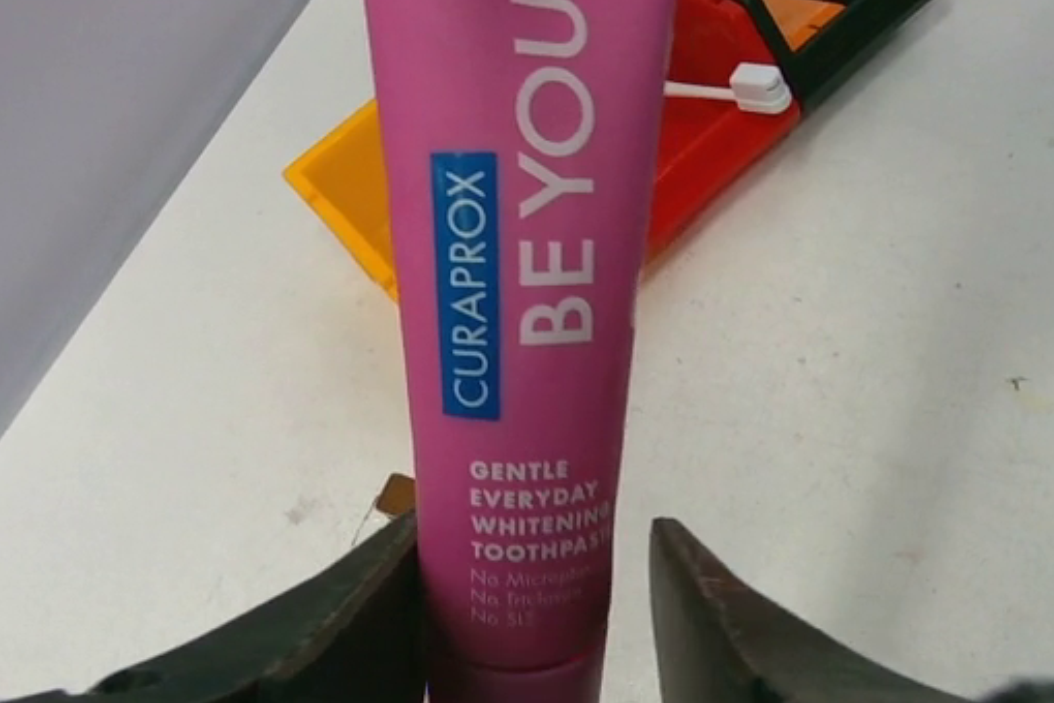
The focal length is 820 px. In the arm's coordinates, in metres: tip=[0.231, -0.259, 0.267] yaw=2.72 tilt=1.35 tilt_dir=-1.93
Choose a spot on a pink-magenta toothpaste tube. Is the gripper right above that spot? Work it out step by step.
Pink-magenta toothpaste tube: at (517, 42)
Going straight down, the gripper lands at: (542, 532)
Gap right in the picture ≈ 0.020 m (as if seen from straight overhead; perspective puts the point's pixel left of the landing spot)
Gap up in the picture ≈ 0.028 m
Picture right, in the arm's axes = (cos(yaw), sin(yaw)) = (cos(2.72), sin(2.72)) = (-0.912, 0.409)
Picture up, in the arm's axes = (-sin(yaw), cos(yaw)) = (-0.409, -0.912)
Move = gap right × picture right + gap up × picture up = 0.020 × (-0.912, 0.409) + 0.028 × (-0.409, -0.912) = (-0.030, -0.017) m
Target = tip + move = (0.231, -0.259) + (-0.030, -0.017) = (0.201, -0.276) m
Length of the move = √((-0.030)² + (-0.017)²) = 0.034 m
Lined up (within 0.02 m)? 0.034 ≥ 0.02, so no
